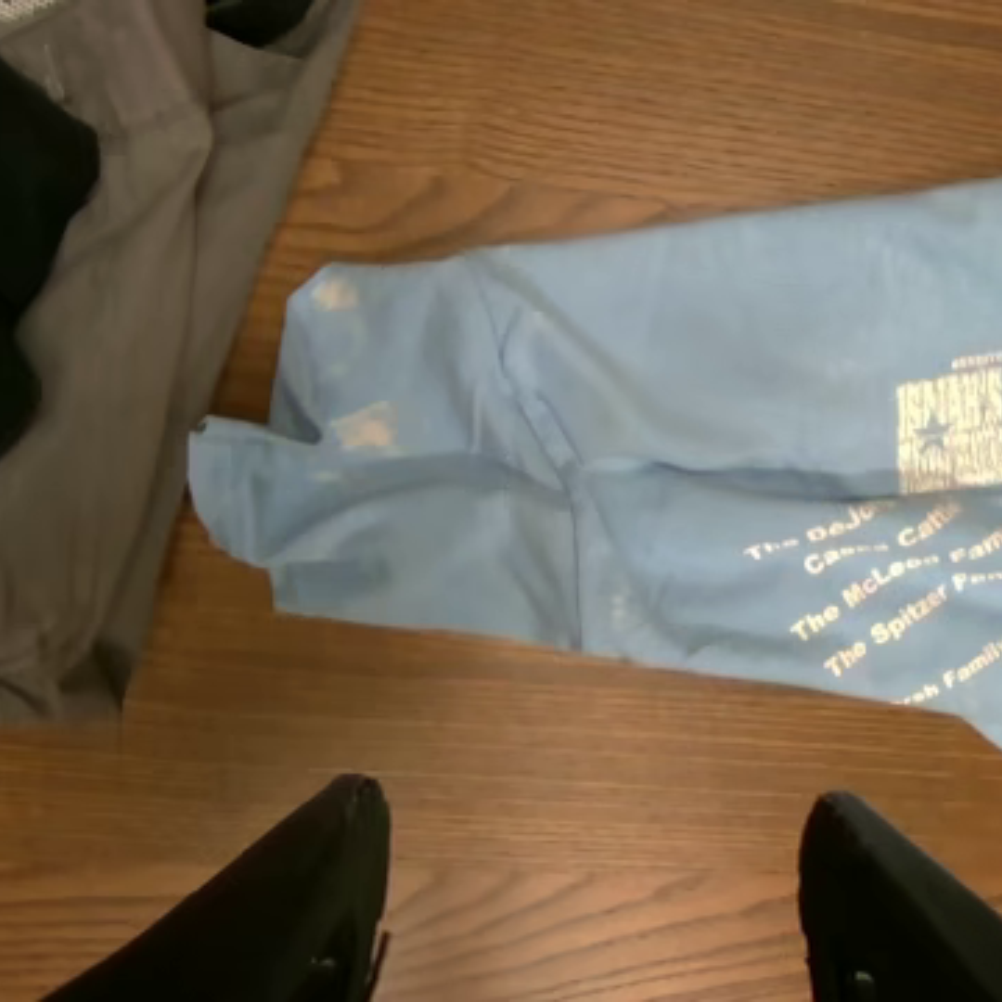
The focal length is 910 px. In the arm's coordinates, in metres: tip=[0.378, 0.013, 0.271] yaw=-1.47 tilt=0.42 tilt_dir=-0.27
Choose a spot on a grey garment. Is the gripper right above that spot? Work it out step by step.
Grey garment: at (126, 391)
Going straight down, the gripper lands at: (492, 539)
Error right in the picture ≈ -0.112 m
Error up in the picture ≈ 0.055 m
Picture right, in the arm's axes = (cos(yaw), sin(yaw)) = (cos(-1.47), sin(-1.47)) = (0.101, -0.995)
Picture up, in the arm's axes = (-sin(yaw), cos(yaw)) = (0.995, 0.101)
Move = error right · picture right + error up · picture up = -0.112 · (0.101, -0.995) + 0.055 · (0.995, 0.101) = (0.043, 0.117) m
Goal = tip + move = (0.378, 0.013) + (0.043, 0.117) = (0.421, 0.130) m
Distance to move = √(0.043² + 0.117²) = 0.125 m
Lined up (within 0.02 m)? 0.125 ≥ 0.02, so no
